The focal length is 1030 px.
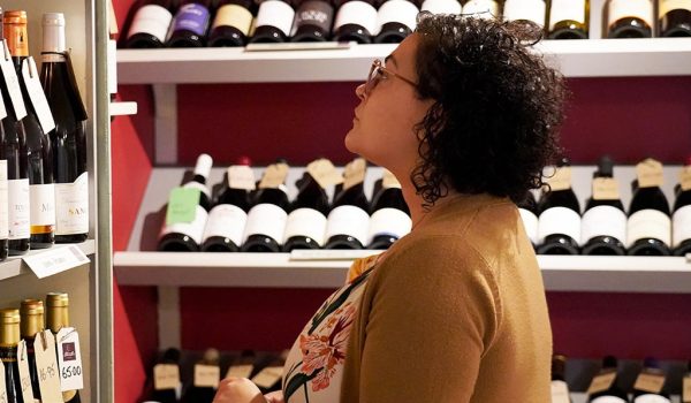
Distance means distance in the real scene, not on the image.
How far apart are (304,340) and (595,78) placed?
162 cm

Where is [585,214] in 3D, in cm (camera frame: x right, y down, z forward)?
(59, 3, 253)

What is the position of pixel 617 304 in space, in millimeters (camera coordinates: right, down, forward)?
(725, 274, 2730)

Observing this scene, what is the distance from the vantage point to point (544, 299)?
1.35 metres

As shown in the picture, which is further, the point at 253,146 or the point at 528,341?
the point at 253,146

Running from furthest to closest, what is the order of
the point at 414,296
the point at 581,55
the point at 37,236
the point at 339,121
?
the point at 339,121, the point at 581,55, the point at 37,236, the point at 414,296

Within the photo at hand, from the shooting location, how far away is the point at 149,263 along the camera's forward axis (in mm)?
2469

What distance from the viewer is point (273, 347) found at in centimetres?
287

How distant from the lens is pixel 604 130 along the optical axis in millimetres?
2740

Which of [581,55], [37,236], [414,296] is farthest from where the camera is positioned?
[581,55]

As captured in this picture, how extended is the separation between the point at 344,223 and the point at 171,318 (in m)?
0.67

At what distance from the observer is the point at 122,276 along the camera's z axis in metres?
2.52

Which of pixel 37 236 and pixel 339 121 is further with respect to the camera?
pixel 339 121

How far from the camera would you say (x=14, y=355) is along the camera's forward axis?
165 centimetres

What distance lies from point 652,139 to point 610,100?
0.15 m

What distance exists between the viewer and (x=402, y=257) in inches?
46.2

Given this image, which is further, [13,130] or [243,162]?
[243,162]

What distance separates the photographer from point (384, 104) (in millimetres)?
1376

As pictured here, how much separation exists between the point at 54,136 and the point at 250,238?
29.1 inches

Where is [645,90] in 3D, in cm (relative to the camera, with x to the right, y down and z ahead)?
(79, -29, 272)

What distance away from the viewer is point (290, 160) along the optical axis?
9.37 feet

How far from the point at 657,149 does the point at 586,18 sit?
431mm

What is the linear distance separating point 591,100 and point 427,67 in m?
1.52
